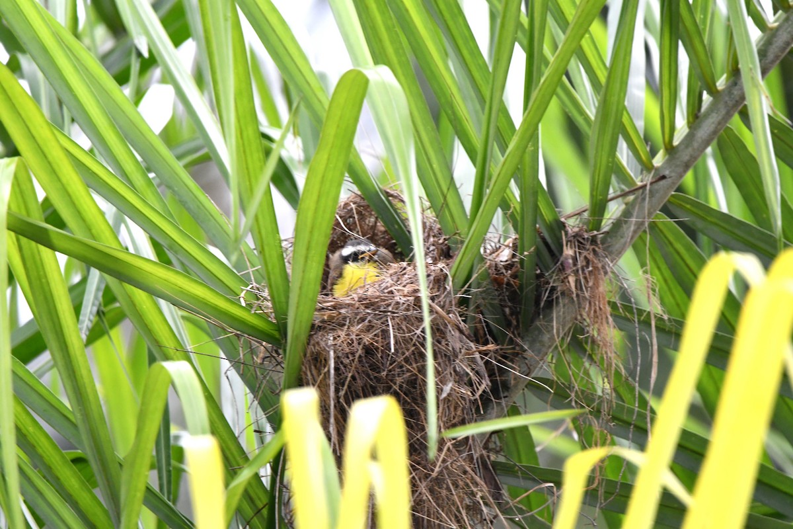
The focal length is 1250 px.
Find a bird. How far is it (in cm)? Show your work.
Location: (357, 266)
Opposite edges: (328, 284), (384, 248)
Span in pixels = √((384 - 328)² + (284 - 248)²) = 67 px
Real span ≈ 6.0 cm
Depth = focal length · real span / span in pixels = 1250 · 6.0 / 67 = 111.9 cm
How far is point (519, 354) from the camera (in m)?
0.90
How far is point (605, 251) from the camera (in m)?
0.89
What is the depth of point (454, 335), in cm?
88.1
